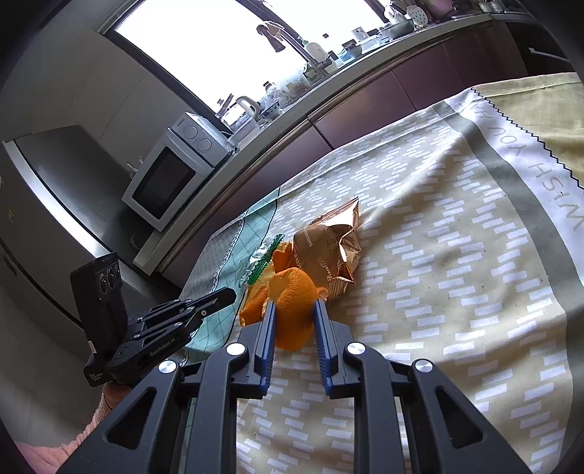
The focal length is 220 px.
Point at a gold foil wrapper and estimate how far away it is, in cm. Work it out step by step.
Position in the image: (325, 249)
Endpoints: (292, 251), (360, 247)
Apparent span = √((360 - 292)² + (251 - 247)²) = 68 px
Real span ≈ 5.2 cm
Depth = focal length · real span / apparent span = 220 · 5.2 / 68 = 16.8 cm
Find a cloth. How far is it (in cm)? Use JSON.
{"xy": [471, 269], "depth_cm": 9.8}
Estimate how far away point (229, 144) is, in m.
0.775
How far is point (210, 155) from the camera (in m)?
0.726
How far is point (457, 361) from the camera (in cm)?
7.5
